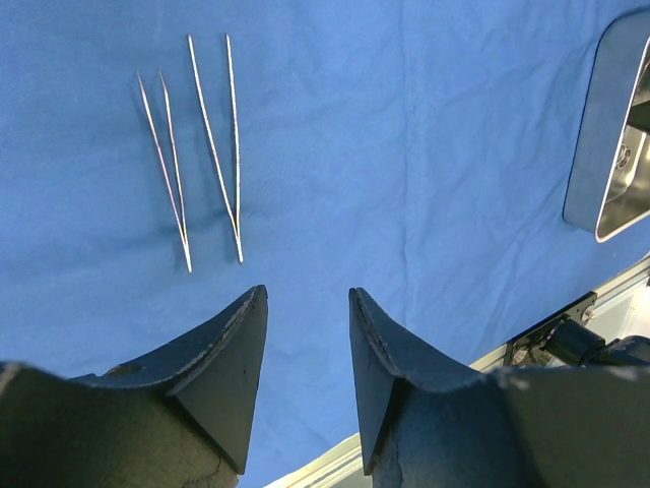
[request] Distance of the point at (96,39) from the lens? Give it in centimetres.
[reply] Close to 19.1 centimetres.
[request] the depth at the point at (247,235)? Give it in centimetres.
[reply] It's about 27.5 centimetres away.
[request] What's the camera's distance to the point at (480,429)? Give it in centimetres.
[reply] Its depth is about 3.6 centimetres.
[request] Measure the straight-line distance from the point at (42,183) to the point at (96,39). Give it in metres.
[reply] About 0.077 metres.
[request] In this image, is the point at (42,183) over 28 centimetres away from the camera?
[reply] No
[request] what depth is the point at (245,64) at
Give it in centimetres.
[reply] 22.9 centimetres or so.
